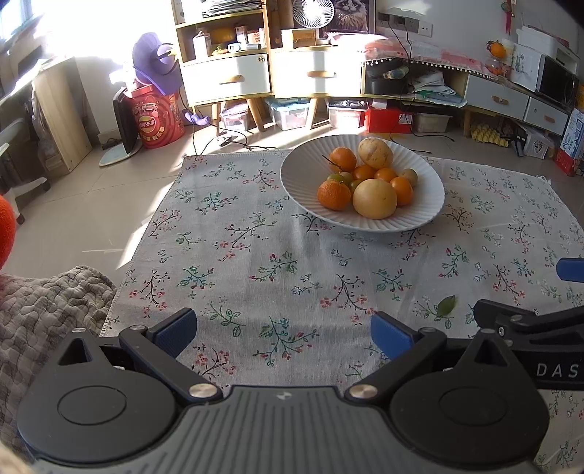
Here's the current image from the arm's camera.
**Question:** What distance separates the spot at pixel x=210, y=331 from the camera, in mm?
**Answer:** about 230 millimetres

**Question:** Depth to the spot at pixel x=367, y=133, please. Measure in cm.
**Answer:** about 114 centimetres

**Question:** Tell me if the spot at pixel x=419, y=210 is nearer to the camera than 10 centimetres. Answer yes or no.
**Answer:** no

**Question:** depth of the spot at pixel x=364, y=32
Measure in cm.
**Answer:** about 95 centimetres

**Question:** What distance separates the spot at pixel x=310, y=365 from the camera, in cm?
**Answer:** about 21 centimetres

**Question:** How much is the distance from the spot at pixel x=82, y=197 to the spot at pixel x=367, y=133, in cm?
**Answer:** about 140 centimetres

